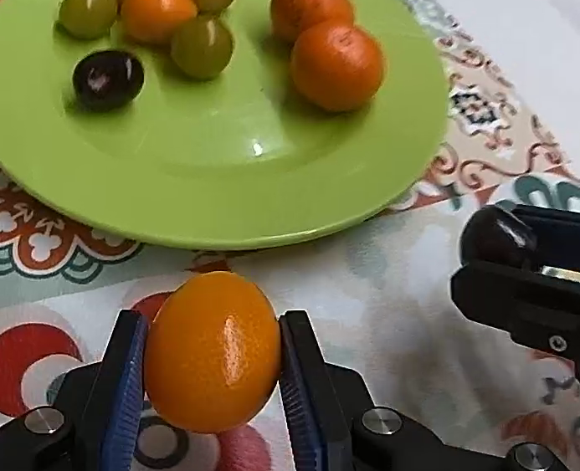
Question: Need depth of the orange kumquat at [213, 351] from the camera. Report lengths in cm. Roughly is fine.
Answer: About 10 cm

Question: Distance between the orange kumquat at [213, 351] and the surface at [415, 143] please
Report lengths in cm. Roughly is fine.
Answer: About 13 cm

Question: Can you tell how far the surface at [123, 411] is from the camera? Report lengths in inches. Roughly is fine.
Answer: About 3 in

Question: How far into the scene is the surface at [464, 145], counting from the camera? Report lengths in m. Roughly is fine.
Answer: About 0.23 m

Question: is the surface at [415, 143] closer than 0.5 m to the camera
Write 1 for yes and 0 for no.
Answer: 1

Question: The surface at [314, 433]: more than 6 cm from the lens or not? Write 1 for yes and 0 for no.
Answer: 1

